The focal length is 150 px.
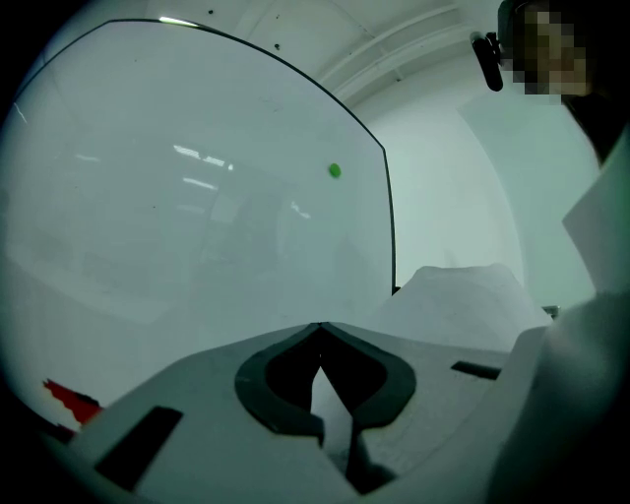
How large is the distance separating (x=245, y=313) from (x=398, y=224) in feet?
3.231

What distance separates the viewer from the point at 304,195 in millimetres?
242

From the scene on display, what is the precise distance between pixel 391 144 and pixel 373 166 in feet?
3.347

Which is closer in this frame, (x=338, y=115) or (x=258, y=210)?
(x=258, y=210)

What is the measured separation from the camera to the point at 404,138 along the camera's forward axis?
0.974 metres

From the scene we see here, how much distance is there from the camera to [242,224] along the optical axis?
0.575 ft

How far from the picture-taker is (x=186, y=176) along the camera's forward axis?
0.134 meters

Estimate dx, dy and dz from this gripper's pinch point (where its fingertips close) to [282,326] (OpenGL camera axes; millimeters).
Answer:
(-55, -52, -81)

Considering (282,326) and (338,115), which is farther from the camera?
(338,115)

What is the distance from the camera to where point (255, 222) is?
0.186 meters

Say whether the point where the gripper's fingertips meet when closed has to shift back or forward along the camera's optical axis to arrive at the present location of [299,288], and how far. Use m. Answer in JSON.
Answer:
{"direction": "forward", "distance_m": 0.107}

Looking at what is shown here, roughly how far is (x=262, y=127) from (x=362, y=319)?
426 millimetres

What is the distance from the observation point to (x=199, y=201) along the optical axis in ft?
0.471

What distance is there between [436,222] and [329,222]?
2.684ft

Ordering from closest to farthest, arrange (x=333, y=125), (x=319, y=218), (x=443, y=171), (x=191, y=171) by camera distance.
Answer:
(x=191, y=171) → (x=319, y=218) → (x=333, y=125) → (x=443, y=171)

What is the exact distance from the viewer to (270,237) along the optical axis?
19.7 centimetres

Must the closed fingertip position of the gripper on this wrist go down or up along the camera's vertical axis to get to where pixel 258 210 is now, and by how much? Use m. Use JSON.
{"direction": "up", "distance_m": 0.109}

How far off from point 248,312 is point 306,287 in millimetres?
92

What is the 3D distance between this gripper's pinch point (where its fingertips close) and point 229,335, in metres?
0.126

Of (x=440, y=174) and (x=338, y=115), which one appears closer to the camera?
(x=338, y=115)

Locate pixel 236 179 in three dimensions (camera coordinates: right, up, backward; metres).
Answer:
(-0.106, 0.095, -0.174)

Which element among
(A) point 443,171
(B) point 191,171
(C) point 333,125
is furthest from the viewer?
(A) point 443,171

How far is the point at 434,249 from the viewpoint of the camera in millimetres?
698

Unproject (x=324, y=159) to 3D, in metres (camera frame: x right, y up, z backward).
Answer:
(0.018, 0.193, -0.285)

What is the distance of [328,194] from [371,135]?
43.8 centimetres

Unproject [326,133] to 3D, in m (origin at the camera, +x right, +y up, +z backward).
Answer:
(0.025, 0.285, -0.304)

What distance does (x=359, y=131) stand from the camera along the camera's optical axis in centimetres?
41.9
